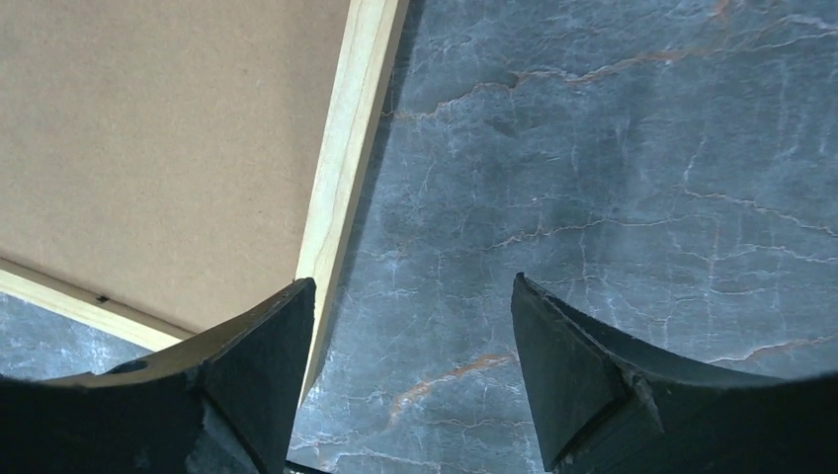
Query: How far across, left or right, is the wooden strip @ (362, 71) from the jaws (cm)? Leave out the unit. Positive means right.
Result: -1.7
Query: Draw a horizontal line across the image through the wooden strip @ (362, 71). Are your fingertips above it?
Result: no
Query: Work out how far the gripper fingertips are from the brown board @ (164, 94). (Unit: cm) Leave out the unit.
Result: 12.5
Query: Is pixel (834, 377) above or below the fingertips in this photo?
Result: below
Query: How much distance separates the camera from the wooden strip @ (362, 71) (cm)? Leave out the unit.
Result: 14.6
